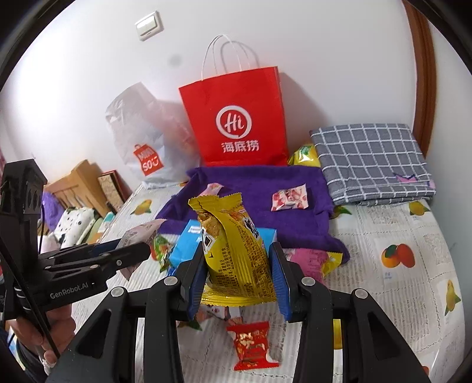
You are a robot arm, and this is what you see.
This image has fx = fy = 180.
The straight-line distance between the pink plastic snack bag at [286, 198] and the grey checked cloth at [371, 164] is 24.2 cm.
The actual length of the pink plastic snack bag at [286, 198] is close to 7.3 cm.
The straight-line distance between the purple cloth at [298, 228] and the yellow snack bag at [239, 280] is 24.6 cm.
